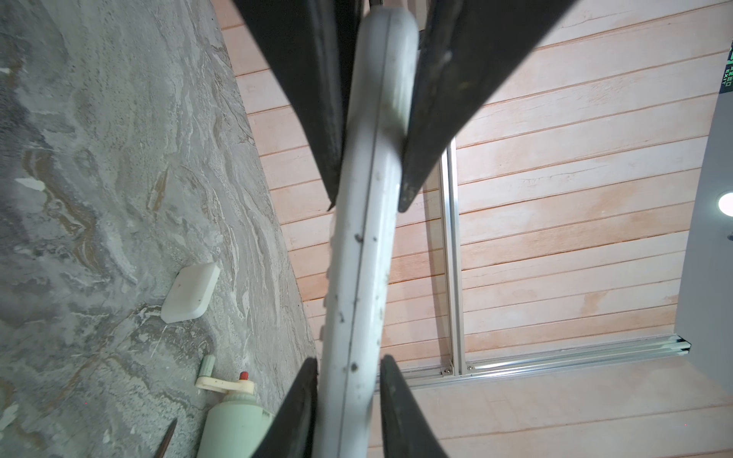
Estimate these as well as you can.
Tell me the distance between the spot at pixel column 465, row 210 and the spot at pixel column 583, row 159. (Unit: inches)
10.6in
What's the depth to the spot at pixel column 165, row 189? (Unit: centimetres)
25.6cm
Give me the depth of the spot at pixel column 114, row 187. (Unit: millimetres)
204mm
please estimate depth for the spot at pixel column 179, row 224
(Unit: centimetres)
26.7cm
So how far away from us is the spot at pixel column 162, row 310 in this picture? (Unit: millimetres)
226mm
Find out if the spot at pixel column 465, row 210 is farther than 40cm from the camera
Yes
